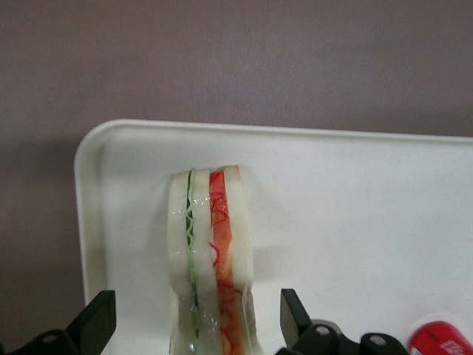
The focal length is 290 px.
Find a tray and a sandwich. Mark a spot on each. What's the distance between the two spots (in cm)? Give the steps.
Tray: at (362, 221), depth ≈ 22.7 cm
Sandwich: at (209, 247), depth ≈ 17.1 cm
Difference across the image ≈ 11.6 cm
Depth difference = 22.7 - 17.1 = 5.6 cm
Straight-line distance = √(difference across the image² + depth difference²) = √(11.6² + 5.6²) = 12.9 cm
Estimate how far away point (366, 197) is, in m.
0.223
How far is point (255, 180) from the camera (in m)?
0.211
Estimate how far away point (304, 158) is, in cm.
21.1
